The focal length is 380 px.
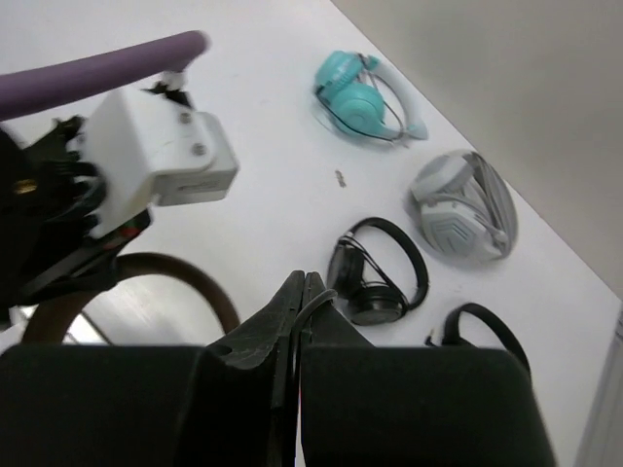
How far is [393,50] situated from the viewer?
0.760m

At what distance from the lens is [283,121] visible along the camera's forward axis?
2.002 ft

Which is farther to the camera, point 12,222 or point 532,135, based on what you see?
point 532,135

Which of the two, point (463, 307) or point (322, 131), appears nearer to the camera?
point (463, 307)

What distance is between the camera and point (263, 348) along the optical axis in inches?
2.95

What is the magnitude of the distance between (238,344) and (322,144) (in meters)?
0.569

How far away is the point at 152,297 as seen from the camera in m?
0.436

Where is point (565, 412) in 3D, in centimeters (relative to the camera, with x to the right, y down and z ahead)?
(38.4, 28.4, 59.2)

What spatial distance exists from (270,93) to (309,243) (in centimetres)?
26.4

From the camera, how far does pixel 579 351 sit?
656 millimetres

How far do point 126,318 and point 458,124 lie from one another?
0.677 m

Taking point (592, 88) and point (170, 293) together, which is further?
point (592, 88)

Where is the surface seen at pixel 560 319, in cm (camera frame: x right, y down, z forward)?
(42.4, 15.7, 66.7)

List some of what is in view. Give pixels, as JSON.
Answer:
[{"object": "headband", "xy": [185, 279]}]

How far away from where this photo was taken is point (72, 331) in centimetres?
39.6

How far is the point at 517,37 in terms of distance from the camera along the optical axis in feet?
2.013

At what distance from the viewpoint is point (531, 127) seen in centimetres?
67.8

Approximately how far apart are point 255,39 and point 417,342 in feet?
1.850
